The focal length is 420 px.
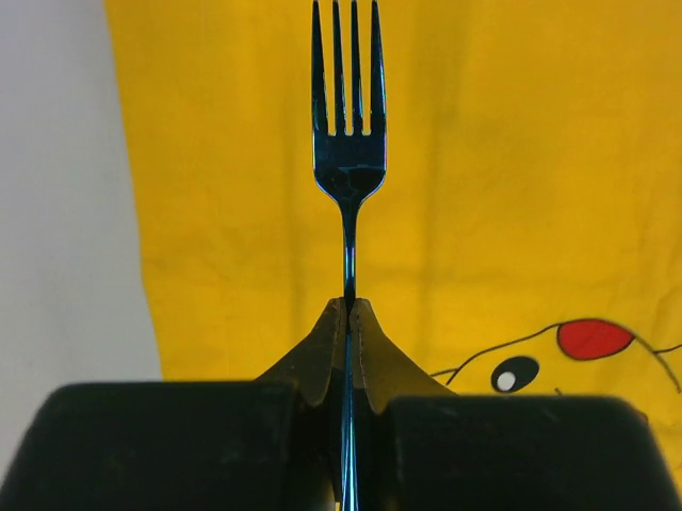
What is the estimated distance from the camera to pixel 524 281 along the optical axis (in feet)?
0.730

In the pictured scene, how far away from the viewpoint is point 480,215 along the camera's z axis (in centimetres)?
21.3

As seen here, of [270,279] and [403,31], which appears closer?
[403,31]

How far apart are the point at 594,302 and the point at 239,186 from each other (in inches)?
7.85

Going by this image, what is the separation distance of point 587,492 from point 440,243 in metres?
0.194

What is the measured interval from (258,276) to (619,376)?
0.699ft

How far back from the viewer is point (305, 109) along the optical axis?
7.98 inches

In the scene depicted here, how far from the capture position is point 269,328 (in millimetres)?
240

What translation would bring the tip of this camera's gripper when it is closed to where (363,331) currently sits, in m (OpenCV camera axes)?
(0.004, 0.001, -0.039)

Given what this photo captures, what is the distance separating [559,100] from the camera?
19.4 cm

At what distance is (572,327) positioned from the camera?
9.00 inches

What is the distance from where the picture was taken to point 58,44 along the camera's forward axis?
20.0 cm

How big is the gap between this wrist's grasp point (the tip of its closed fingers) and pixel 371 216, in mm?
79

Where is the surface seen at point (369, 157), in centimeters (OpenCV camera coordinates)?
(0.7, -3.2, 13.4)

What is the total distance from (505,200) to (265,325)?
0.147 meters

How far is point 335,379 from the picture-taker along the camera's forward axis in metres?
0.081

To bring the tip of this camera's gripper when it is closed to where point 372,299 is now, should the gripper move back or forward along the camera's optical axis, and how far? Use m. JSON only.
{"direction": "forward", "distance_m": 0.082}

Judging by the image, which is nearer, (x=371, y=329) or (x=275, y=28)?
(x=371, y=329)

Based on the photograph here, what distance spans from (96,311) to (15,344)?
2.47 inches

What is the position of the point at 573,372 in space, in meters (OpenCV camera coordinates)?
(0.130, 0.066, 0.237)

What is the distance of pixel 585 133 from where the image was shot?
0.649 ft

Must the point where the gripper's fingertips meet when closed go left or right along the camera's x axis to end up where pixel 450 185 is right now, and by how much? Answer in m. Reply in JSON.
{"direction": "right", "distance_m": 0.051}

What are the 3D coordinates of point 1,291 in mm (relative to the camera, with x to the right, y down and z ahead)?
(-205, 21, 245)

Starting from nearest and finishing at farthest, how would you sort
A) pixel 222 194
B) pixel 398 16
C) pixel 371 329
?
1. pixel 371 329
2. pixel 398 16
3. pixel 222 194

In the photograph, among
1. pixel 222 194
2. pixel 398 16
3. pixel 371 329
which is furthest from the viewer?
pixel 222 194

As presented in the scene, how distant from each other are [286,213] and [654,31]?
18.9cm
